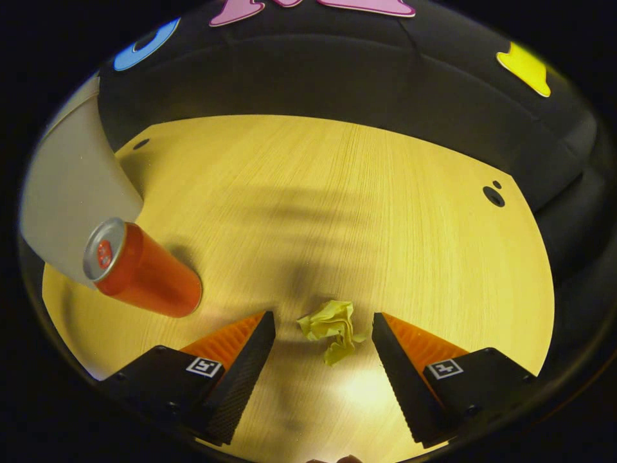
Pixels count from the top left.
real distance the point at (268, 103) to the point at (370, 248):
0.459 m.
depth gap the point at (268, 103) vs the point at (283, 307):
0.219 m.
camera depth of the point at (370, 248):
0.229 m.
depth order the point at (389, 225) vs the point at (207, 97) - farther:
The point at (207, 97).
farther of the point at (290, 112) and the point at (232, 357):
The point at (290, 112).
